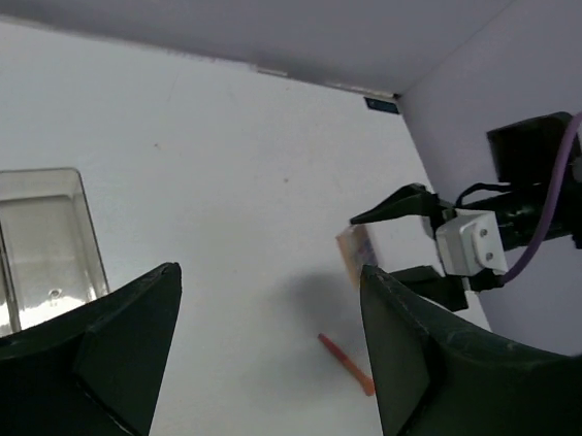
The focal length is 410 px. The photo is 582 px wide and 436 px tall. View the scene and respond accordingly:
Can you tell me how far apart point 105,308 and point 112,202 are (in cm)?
42.2

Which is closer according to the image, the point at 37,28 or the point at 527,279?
the point at 37,28

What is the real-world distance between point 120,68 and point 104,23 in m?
0.073

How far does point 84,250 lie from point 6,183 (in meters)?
0.104

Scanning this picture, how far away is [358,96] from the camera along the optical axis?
865mm

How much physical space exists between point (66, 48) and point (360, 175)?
1.660 ft

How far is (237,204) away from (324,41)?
14.40 inches

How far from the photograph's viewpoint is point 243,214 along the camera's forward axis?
0.579 meters

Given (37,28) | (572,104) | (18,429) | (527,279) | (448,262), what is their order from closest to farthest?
(18,429), (448,262), (37,28), (572,104), (527,279)

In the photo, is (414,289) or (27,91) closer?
(414,289)

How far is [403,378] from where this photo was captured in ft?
0.305

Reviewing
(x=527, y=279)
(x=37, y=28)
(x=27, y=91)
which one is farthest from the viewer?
(x=527, y=279)

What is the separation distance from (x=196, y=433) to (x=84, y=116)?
40.2 cm

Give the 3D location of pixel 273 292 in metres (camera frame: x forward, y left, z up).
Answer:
(0.554, 0.023, -0.102)

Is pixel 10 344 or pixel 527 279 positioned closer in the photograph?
pixel 10 344

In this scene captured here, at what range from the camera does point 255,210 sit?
23.36 inches

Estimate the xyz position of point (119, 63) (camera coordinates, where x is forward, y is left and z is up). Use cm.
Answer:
(56.7, 24.2, 21.8)

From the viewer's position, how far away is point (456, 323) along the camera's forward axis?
0.090 m

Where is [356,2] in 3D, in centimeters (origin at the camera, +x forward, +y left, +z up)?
(67.4, -10.8, 35.6)

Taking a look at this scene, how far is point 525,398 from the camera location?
0.049m

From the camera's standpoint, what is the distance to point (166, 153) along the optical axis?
21.69 inches

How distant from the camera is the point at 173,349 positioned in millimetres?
451

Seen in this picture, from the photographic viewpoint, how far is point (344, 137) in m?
0.780
